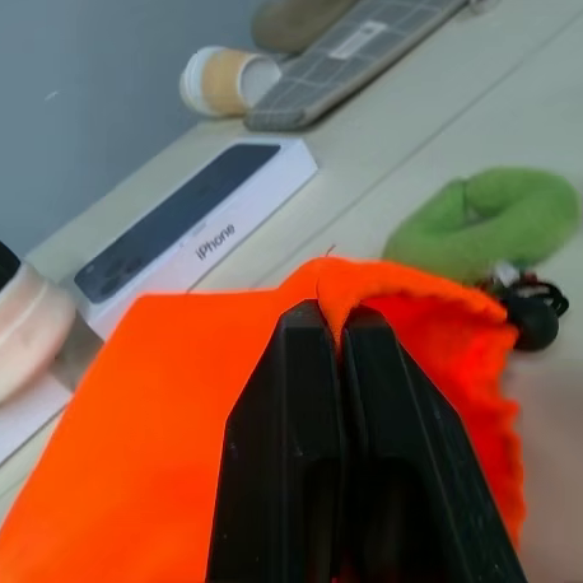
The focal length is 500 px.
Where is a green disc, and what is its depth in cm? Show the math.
Pixel: (493, 214)
Opposite edges: (384, 252), (579, 199)
Apparent span = sqrt((579 - 384)^2 + (252 - 199)^2) = 202 px
True span: about 7.2 cm
Distance from the camera = focal length * true span / apparent span = 500 * 7.2 / 202 = 17.8 cm
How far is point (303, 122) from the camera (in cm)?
39.0
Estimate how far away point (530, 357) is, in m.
0.151
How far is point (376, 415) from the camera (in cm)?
6.4
